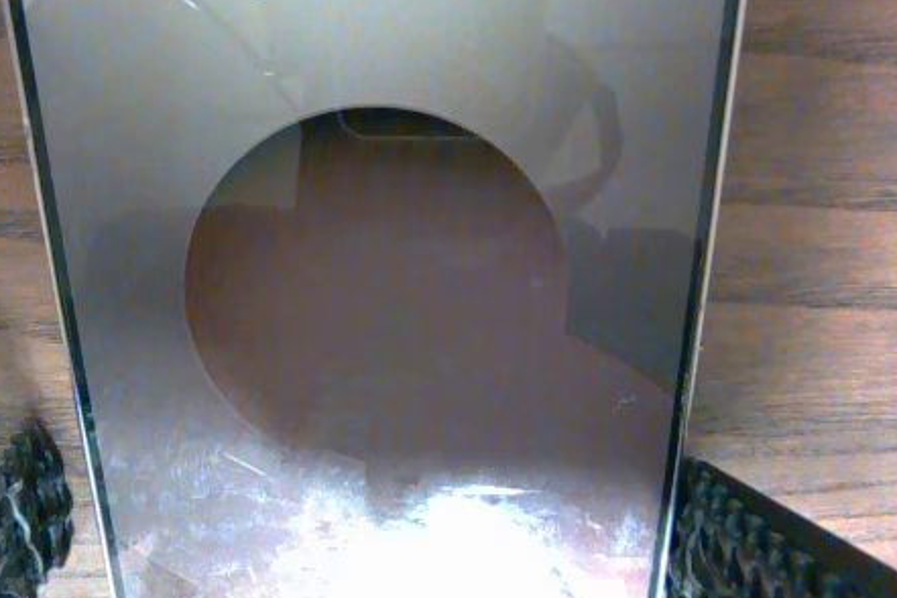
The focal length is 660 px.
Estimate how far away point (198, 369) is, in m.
0.08
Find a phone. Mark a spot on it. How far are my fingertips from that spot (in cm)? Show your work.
Where the fingertips would meet: pixel (362, 497), depth ≈ 9.5 cm
Phone: pixel (375, 96), depth ≈ 7.4 cm
Ahead = object depth − fingertip depth = 7.4 − 9.5 = -2.1 cm
Right of the fingertips ≈ 0.2 cm
Down from the fingertips ≈ -5.2 cm
Distance = √(ahead² + right² + down²) = √((-2.1)² + 0.2² + (-5.2)²) = 5.6 cm
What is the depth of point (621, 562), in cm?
9.3
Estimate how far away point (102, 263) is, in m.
0.08
